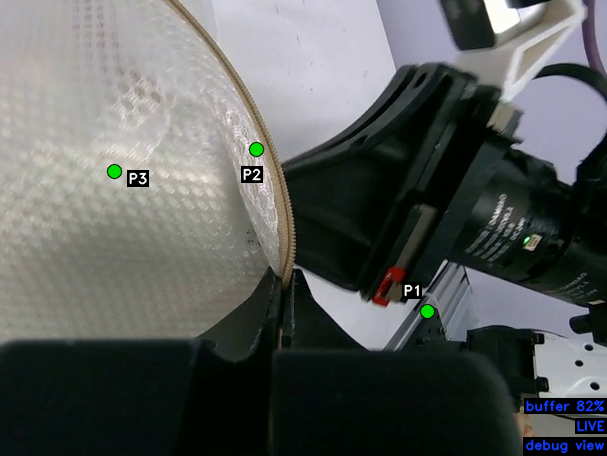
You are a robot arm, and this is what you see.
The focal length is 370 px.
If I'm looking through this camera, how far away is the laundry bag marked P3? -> 15.6 cm.
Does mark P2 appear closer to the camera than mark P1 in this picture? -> Yep.
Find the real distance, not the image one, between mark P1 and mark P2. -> 48.4 cm.
